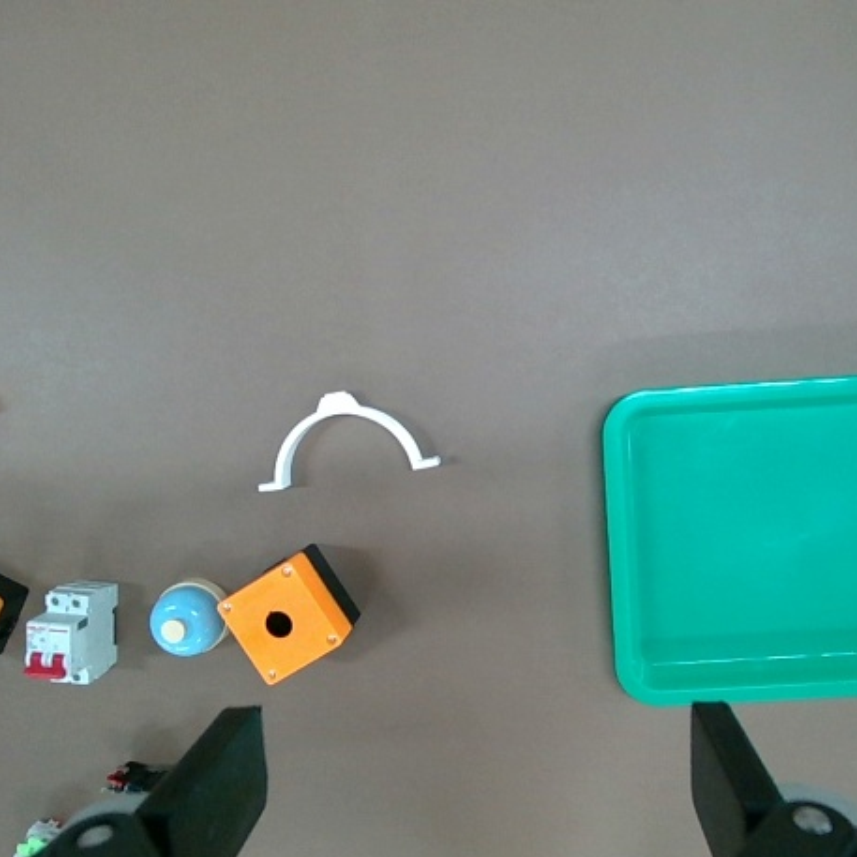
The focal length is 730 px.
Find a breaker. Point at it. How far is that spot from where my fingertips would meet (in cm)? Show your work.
Where the fingertips would meet: pixel (477, 717), depth ≈ 16.4 cm
Breaker: pixel (74, 636), depth ≈ 57.6 cm
Forward = object depth - fingertip depth = 57.6 - 16.4 = 41.2 cm
Right of the fingertips ≈ -35.1 cm
Down from the fingertips ≈ 8.7 cm
Straight-line distance = √(forward² + right² + down²) = √(41.2² + (-35.1)² + 8.7²) = 54.8 cm
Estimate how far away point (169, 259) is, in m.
0.597
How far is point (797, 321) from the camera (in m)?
0.588
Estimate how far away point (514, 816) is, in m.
0.649
